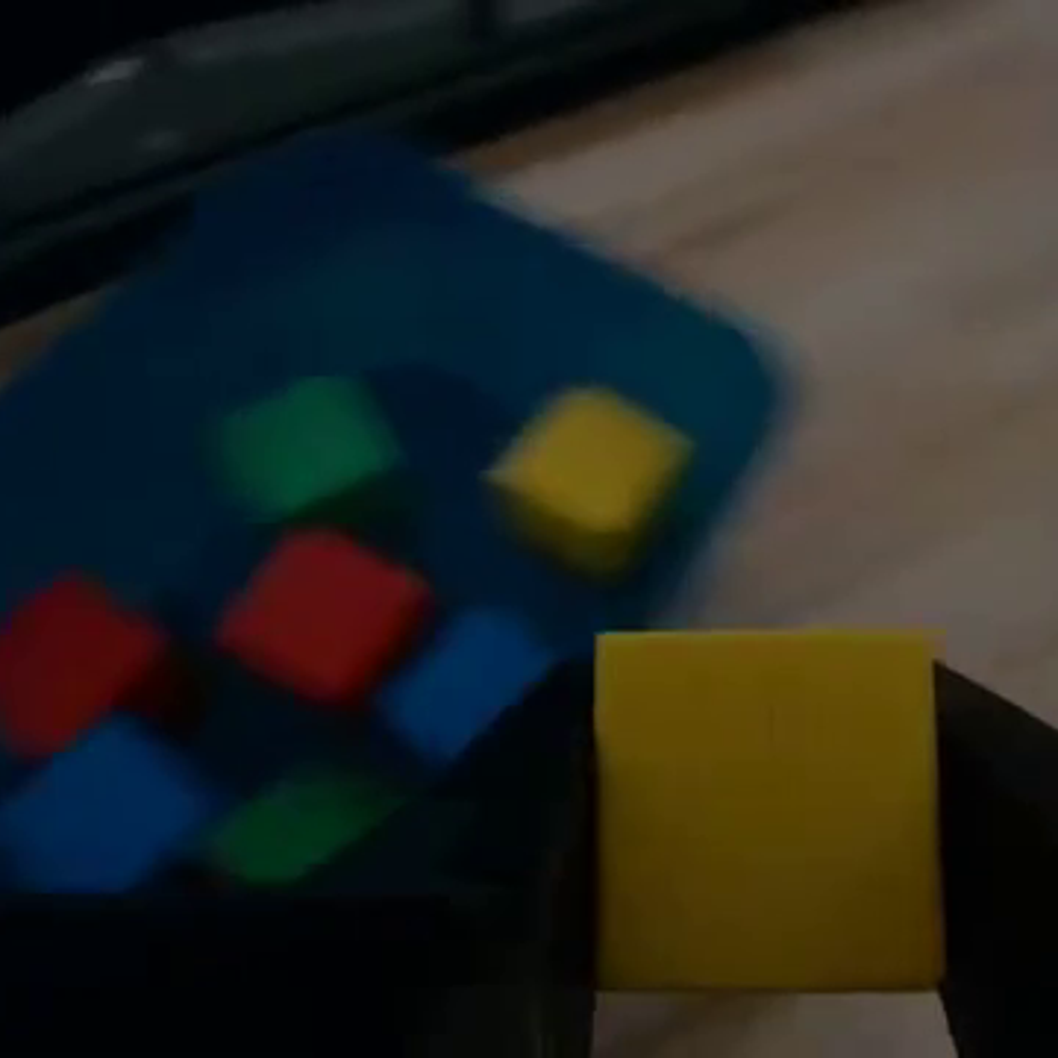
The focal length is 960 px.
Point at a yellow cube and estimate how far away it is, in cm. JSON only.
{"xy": [765, 730], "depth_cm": 8.2}
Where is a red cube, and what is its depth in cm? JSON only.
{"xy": [327, 612], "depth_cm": 19.0}
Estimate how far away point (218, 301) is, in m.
0.20
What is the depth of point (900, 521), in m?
0.25
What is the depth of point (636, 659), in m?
0.08
